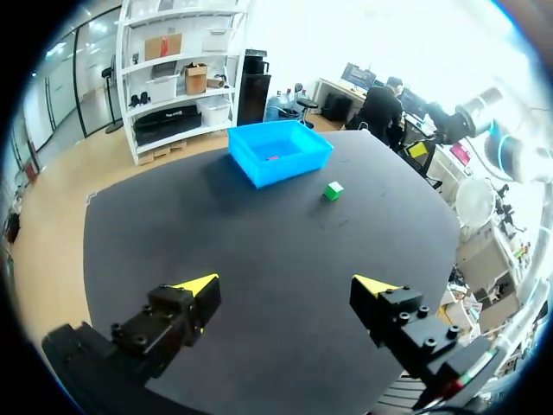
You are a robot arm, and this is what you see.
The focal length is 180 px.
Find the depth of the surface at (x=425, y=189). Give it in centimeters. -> 60.8 centimeters.
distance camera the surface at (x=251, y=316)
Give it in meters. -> 0.230 meters.
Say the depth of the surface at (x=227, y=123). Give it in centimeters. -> 171.5 centimeters.
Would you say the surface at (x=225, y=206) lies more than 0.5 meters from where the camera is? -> No.
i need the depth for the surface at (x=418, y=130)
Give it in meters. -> 1.232 meters.
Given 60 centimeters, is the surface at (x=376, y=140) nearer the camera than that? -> No.
